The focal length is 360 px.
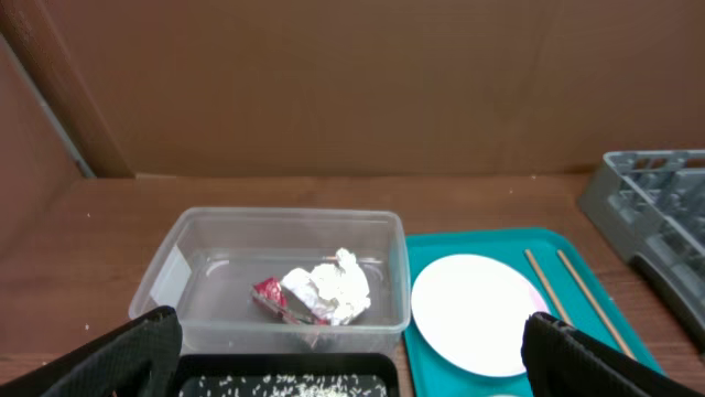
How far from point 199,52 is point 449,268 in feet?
1.747

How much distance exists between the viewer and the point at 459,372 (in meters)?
0.445

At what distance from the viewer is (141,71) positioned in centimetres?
60.8

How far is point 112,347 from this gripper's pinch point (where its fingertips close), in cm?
5.3

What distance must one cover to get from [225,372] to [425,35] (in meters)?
0.561

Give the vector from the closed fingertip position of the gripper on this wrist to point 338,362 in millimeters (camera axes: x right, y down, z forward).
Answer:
(-17, 160, 330)

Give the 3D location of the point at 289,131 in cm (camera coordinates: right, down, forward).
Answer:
(-12.3, -13.0, 68.4)

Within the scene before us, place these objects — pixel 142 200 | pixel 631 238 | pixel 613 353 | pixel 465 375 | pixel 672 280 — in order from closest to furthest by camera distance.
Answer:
pixel 613 353 < pixel 465 375 < pixel 672 280 < pixel 631 238 < pixel 142 200

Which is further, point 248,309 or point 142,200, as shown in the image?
point 142,200

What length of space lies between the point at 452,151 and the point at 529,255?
0.247 m

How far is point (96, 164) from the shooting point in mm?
737

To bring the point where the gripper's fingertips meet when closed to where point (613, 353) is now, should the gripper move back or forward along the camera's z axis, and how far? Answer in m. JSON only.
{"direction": "back", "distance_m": 0.026}

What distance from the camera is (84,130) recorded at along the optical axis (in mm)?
685

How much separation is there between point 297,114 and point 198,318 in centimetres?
37.9

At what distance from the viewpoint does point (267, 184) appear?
2.372ft

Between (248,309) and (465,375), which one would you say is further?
(248,309)

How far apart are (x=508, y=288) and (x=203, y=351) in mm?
429

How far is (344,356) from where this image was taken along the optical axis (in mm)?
420

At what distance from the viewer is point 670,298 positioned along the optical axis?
50.8cm

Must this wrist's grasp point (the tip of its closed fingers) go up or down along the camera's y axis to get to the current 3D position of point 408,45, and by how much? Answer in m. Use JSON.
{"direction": "up", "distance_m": 0.284}

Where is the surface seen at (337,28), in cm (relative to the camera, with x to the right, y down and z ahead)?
(-2.5, -27.1, 56.2)

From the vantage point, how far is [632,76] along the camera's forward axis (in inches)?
24.21

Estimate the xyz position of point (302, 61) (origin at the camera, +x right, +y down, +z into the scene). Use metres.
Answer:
(-0.085, -0.231, 0.596)

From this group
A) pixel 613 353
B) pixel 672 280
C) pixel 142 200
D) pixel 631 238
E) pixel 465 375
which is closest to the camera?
pixel 613 353

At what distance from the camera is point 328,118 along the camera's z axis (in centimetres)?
66.6

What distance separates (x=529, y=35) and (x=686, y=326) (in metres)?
0.480

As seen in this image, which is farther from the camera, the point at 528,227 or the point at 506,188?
the point at 506,188
